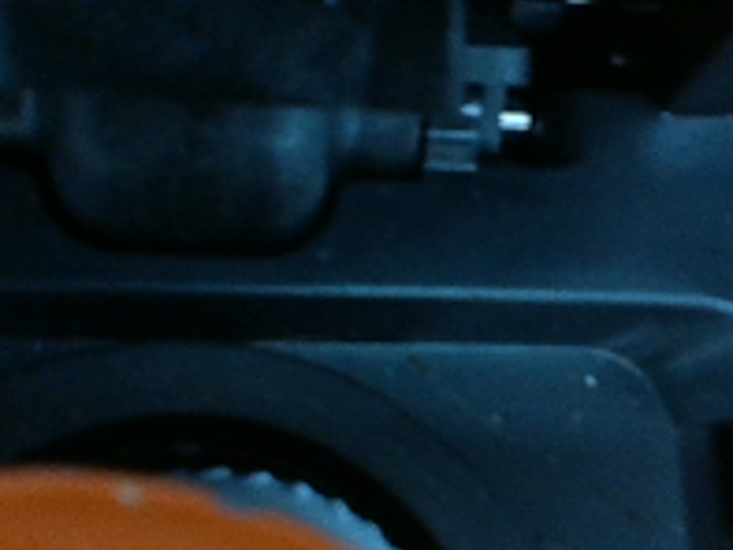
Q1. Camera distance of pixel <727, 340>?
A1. ~97 millimetres.

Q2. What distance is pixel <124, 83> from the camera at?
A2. ~83 millimetres.

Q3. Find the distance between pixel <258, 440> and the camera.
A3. ~90 millimetres.

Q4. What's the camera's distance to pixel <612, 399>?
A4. ~101 millimetres.

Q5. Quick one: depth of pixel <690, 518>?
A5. ~99 millimetres.

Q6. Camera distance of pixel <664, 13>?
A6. ~100 millimetres.

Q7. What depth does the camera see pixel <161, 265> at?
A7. ~90 millimetres.

